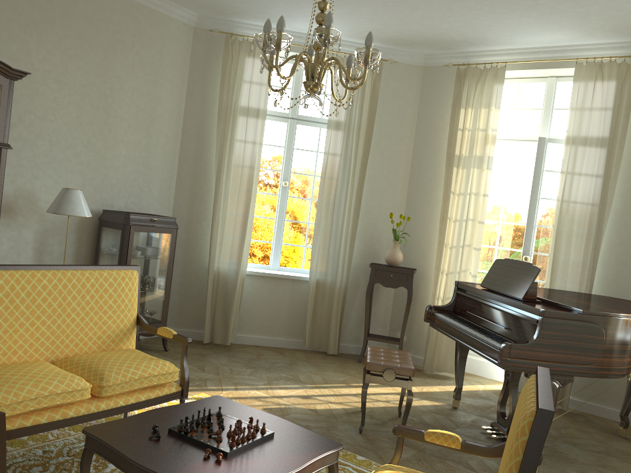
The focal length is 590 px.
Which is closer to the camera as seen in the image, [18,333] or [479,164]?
[18,333]

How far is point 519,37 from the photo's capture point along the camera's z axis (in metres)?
5.92

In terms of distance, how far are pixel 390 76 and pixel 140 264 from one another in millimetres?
3580

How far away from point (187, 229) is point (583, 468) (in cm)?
450

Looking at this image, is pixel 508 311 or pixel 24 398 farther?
pixel 508 311

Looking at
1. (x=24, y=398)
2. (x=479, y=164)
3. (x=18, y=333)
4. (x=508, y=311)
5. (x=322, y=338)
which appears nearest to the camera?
(x=24, y=398)

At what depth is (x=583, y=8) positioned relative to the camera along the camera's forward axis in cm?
502

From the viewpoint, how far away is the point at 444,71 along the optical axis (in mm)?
6848

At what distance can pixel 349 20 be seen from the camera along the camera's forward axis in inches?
237

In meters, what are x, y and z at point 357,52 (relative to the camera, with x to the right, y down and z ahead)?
(0.20, -0.89, 2.84)

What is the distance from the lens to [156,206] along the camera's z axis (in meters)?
6.45

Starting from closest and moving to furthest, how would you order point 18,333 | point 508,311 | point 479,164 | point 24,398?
point 24,398, point 18,333, point 508,311, point 479,164

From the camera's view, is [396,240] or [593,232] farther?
[396,240]

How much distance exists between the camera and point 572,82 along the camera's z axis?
6328 mm

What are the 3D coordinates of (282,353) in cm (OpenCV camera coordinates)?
(-37, 132, 664)

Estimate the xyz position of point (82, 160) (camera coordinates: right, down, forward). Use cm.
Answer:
(-224, -73, 567)

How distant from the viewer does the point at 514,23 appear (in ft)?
18.2

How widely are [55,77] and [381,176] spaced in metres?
3.62

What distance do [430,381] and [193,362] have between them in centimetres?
247

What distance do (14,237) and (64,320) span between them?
206 cm

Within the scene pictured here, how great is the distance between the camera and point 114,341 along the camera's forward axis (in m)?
3.88

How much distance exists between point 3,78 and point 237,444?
348cm

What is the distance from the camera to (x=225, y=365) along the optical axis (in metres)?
5.85
